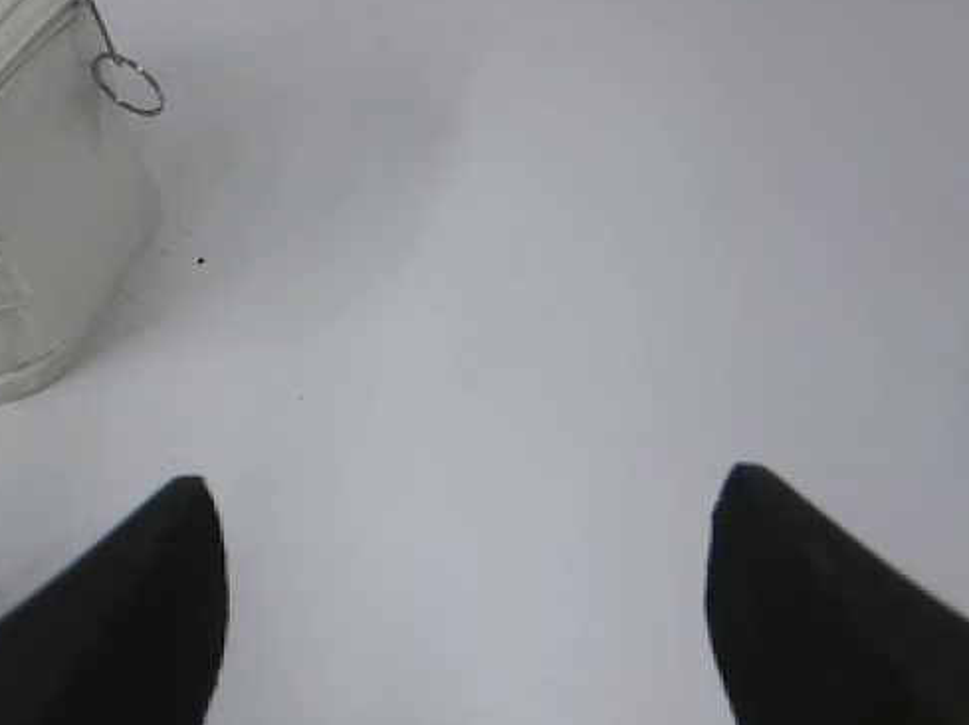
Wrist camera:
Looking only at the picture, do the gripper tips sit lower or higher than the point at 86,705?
higher
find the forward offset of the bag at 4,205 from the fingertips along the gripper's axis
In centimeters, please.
22.6 centimeters
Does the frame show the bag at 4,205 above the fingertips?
yes
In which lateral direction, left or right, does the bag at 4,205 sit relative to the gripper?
left
